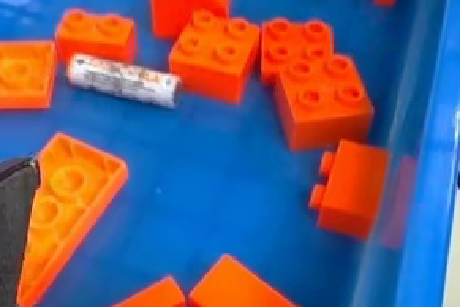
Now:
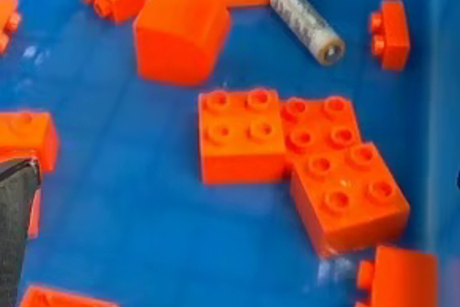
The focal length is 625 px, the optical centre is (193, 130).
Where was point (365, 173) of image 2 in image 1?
[339, 79]
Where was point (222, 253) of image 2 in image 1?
[207, 138]
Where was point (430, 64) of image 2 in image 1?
[417, 0]
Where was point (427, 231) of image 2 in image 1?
[388, 136]
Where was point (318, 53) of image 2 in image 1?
out of view
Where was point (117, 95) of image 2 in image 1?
[132, 3]
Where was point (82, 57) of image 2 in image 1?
out of view
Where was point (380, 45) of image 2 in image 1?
out of view
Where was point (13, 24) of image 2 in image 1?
out of view
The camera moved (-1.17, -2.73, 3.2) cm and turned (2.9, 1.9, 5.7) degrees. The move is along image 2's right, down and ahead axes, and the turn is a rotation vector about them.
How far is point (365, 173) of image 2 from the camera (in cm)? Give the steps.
In image 1: (339, 79)
Lens distortion: small
Without the rotation = (339, 79) rotated by (-2.9, -1.9, -5.7) degrees = (313, 98)
Disparity in y = 98 - 173 = -75 px
Pixels from centre = 98 - 130 = -32 px
Depth = (focal length * move down - pixels from centre * move ahead) / disparity = (625 * (-2.73) - (-32) * 3.2) / (-75) = (-1706.25 - (-102.4)) / (-75) = -1603.85 / (-75) = 21.4 cm
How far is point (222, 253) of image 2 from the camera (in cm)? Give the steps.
In image 1: (207, 138)
Lens distortion: small
Without the rotation = (207, 138) rotated by (-2.9, -1.9, -5.7) degrees = (189, 169)
Disparity in y = 169 - 253 = -84 px
Pixels from centre = 169 - 130 = 39 px
Depth = (focal length * move down - pixels from centre * move ahead) / disparity = (625 * (-2.73) - 39 * 3.2) / (-84) = (-1706.25 - 124.8) / (-84) = -1831.05 / (-84) = 21.8 cm
